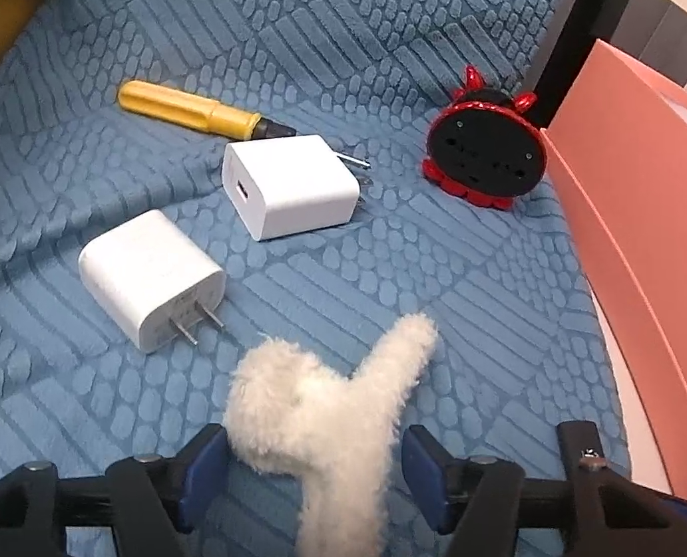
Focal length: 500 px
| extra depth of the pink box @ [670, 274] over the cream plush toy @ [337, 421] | 9.0 centimetres |
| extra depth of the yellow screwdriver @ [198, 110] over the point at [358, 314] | 5.7 centimetres |
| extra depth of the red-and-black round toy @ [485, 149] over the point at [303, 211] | 4.9 centimetres |
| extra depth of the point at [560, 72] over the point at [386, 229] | 7.3 centimetres |
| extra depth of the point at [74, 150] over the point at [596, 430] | 4.5 centimetres |
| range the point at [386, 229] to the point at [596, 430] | 15.6 centimetres |
